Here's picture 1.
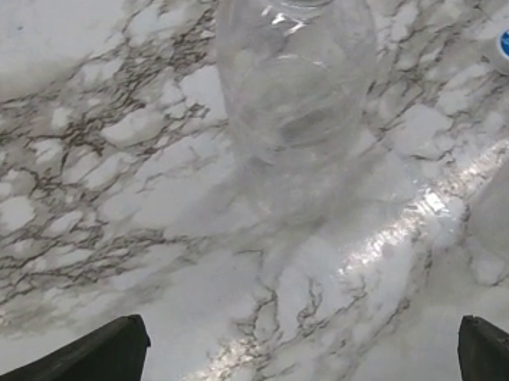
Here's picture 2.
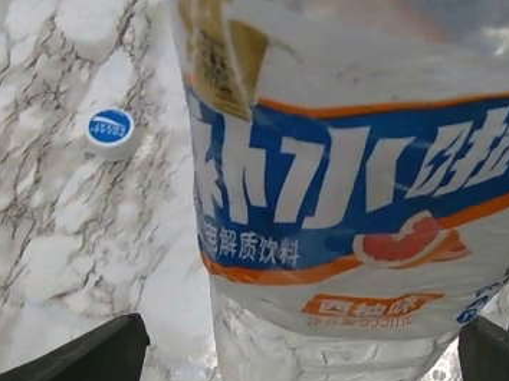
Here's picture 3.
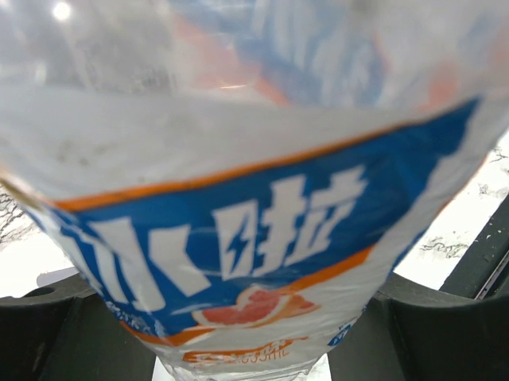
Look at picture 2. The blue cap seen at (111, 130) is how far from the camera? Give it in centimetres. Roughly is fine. 36 cm
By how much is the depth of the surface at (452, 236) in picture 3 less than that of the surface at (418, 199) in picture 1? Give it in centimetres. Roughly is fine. 8 cm
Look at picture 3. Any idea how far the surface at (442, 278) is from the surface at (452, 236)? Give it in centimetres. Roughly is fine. 4 cm
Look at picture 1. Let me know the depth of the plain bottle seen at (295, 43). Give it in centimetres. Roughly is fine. 20 cm
